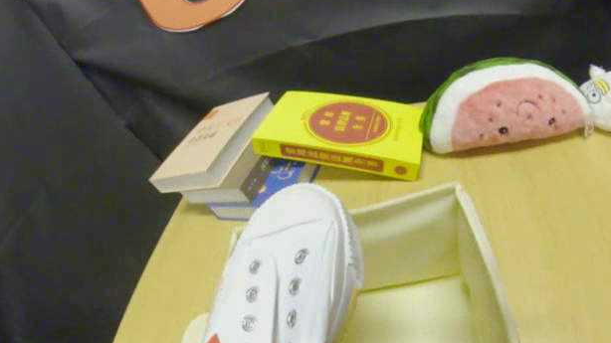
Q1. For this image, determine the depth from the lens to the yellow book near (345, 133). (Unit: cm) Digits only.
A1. 50.3

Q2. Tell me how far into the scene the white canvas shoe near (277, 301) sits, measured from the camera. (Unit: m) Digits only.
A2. 0.143

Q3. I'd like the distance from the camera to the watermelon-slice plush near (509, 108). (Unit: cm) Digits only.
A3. 39.5

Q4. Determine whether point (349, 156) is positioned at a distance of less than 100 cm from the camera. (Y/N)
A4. Y.

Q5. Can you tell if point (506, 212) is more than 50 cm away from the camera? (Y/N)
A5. N.

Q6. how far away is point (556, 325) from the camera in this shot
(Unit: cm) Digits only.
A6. 21.1

